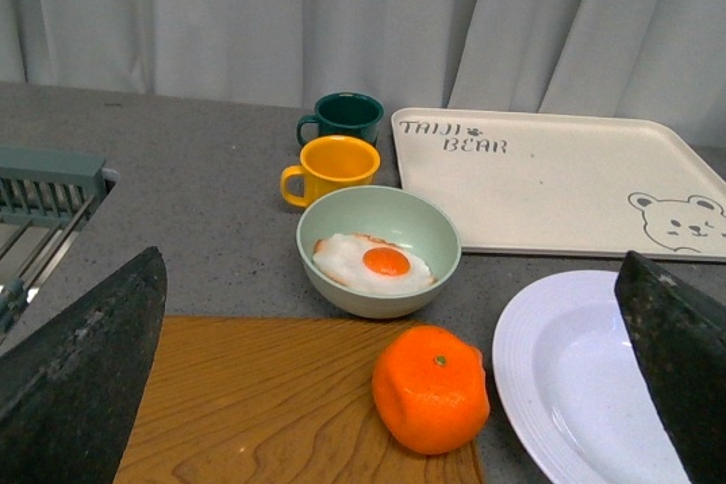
Query: Estimate the left/right move needed to align the gripper with the orange at x=430, y=388. (Unit: m)
Result: Right by 0.045 m
Query: How far left or right should I steer the arm to line up with the wooden cutting board at x=271, y=403 in m?
Result: Left by 0.054 m
Query: How far off is the plate at x=575, y=385 from the fingertips in each gripper direction in m?
Result: Right by 0.166 m, down by 0.270 m and forward by 0.183 m
Query: How far is the wooden cutting board at x=271, y=403 beyond where the jaws currently end, along the gripper axis in m?
Result: About 0.155 m
Query: Approach-axis distance from fingertips to the orange at x=430, y=388, please. (Unit: m)
Result: About 0.132 m
Query: What is the vertical displacement of the wooden cutting board at x=271, y=403 from the gripper axis in the end effector's frame in m?
Result: Down by 0.250 m
